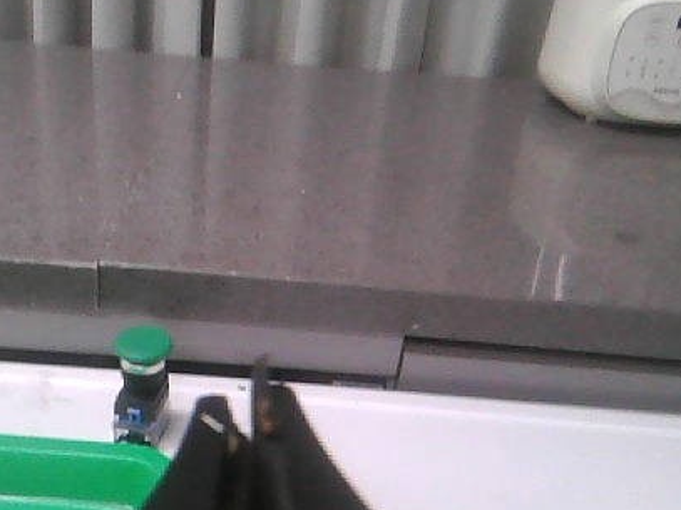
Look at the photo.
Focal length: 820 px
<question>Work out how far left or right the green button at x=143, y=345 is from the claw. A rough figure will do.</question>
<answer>The off-center distance of the green button at x=143, y=345 from the gripper centerline is 6 centimeters left.</answer>
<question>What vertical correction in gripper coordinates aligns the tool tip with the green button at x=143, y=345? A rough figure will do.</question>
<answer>In the tool frame, the vertical correction needed to align with the green button at x=143, y=345 is 19 centimeters down.</answer>
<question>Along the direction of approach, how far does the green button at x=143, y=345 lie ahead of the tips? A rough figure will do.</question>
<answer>To be level with the green button at x=143, y=345, the gripper must still advance 37 centimeters.</answer>
